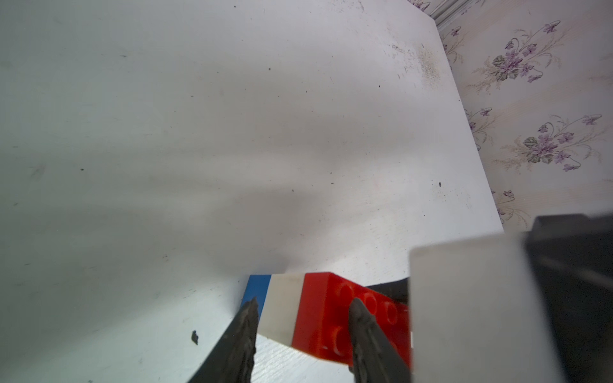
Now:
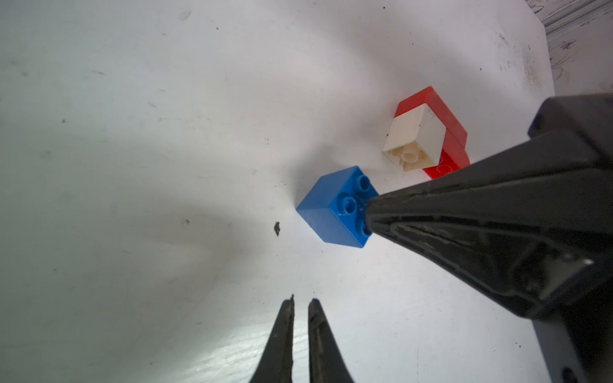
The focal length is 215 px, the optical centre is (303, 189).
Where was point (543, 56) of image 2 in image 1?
[437, 48]
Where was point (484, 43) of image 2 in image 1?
[379, 59]
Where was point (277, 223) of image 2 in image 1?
[193, 332]
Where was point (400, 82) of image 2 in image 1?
[300, 134]
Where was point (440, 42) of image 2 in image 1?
[335, 78]
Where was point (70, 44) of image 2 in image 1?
out of view
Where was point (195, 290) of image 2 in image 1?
out of view
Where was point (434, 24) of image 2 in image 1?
[325, 63]
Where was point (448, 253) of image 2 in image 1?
moved
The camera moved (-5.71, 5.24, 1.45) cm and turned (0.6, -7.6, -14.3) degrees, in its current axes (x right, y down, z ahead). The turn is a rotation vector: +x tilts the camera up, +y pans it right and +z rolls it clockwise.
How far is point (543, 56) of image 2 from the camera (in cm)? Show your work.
Same point in image 1: (437, 48)
Lens distortion: small, but non-square pixels can throw off triangulation
Depth by eye ≈ 49.1 cm
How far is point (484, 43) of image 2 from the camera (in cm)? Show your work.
Same point in image 1: (379, 59)
Lens distortion: small, but non-square pixels can throw off triangulation
Depth by eye ≈ 33.4 cm
